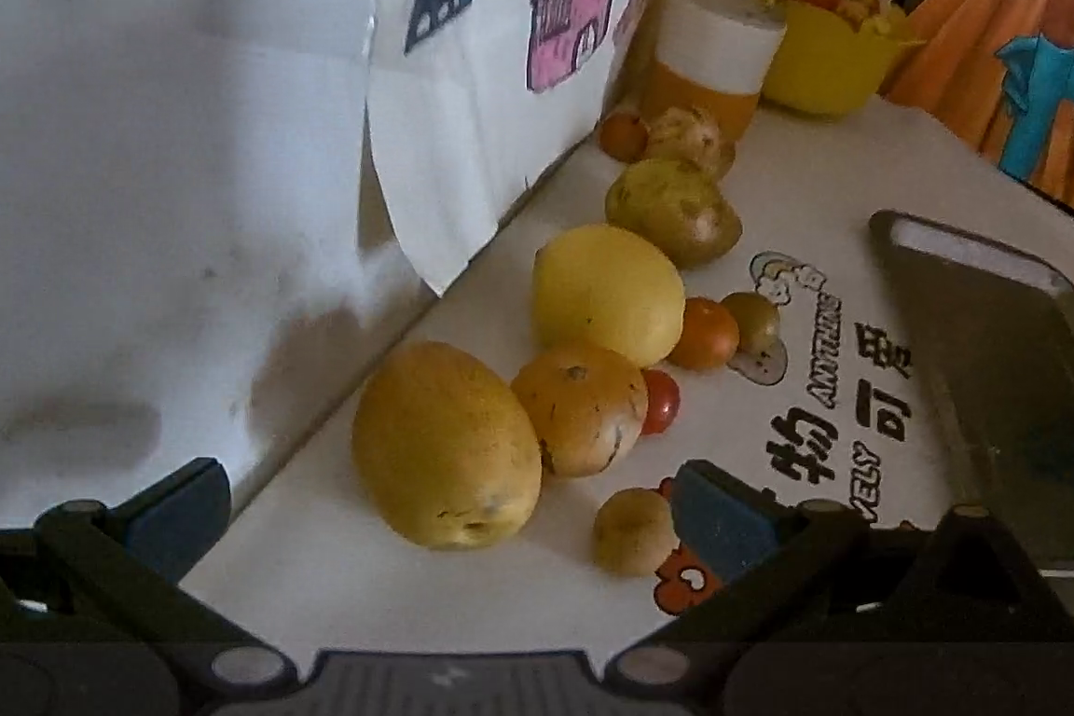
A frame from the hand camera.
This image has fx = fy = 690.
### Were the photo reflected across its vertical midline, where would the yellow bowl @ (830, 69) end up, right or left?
left

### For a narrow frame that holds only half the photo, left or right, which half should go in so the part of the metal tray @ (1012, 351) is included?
right

